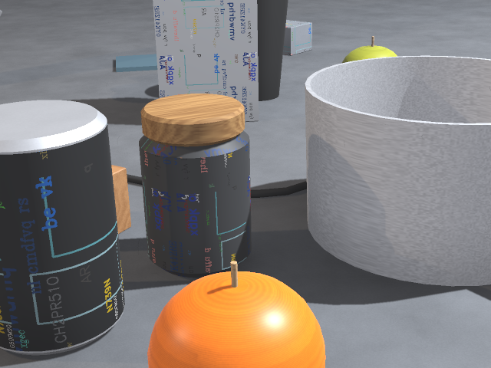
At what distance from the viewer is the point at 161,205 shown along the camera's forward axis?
1.298 ft

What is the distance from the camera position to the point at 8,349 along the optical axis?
34.3cm

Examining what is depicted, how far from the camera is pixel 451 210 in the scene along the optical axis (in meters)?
0.381

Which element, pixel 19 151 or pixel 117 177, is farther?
pixel 117 177

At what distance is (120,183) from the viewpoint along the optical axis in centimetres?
46.1

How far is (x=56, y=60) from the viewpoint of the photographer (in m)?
0.986

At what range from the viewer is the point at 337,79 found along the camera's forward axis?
0.497m

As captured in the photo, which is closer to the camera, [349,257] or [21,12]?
[349,257]

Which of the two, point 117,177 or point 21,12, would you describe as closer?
point 117,177

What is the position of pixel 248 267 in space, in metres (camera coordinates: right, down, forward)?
(0.002, 0.050, 0.423)

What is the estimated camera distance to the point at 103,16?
1.356 m

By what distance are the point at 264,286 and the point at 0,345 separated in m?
0.148

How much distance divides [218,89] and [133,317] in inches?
13.76

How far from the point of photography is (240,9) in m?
0.657

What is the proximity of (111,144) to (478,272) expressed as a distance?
362 millimetres

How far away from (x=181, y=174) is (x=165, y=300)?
7.0 cm

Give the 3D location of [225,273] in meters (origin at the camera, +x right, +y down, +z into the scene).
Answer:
(-0.008, 0.036, 0.287)
